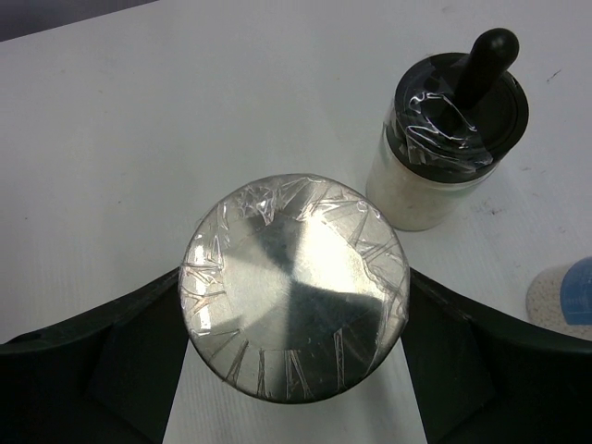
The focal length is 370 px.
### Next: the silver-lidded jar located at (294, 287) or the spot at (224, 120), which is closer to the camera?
The silver-lidded jar located at (294, 287)

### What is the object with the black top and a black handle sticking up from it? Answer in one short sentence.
It is a jar with a black lid.

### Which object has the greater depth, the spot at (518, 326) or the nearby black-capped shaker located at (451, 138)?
The nearby black-capped shaker located at (451, 138)

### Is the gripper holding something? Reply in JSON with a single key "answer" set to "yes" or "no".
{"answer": "yes"}

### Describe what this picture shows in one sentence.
A black gripper holds a round, silver-topped container with clear plastic around its rim above a pale surface, where a black-lidded jar and part of a blue and whitish object can also be seen.

